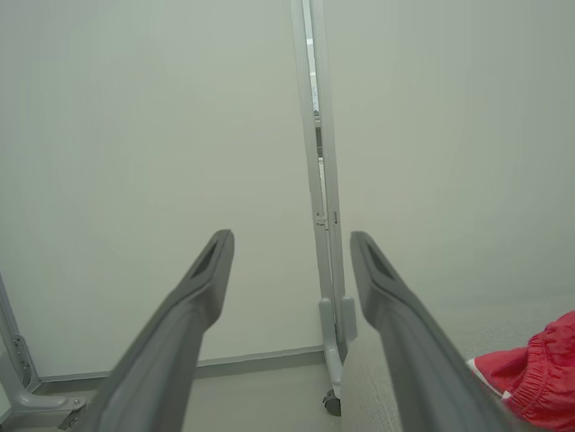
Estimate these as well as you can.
What's the z-distance of the white partition wall @ 138,150 from the camera?
[a] 279 centimetres
[b] 120 centimetres
[c] 78 centimetres
[d] 183 centimetres
Answer: c
How far off is the caster @ 330,402 from whoever took this picture?
[a] 369 centimetres
[b] 74 centimetres
[c] 126 centimetres
[d] 216 centimetres
Answer: b
Give me the range from the camera to the grey seat @ 498,323.
[a] 254 centimetres
[b] 46 centimetres
[c] 143 centimetres
[d] 81 centimetres
Answer: b
quick q: the grey floor @ 257,390 under 37 centimetres from the cam?
[a] Yes
[b] No
Answer: b
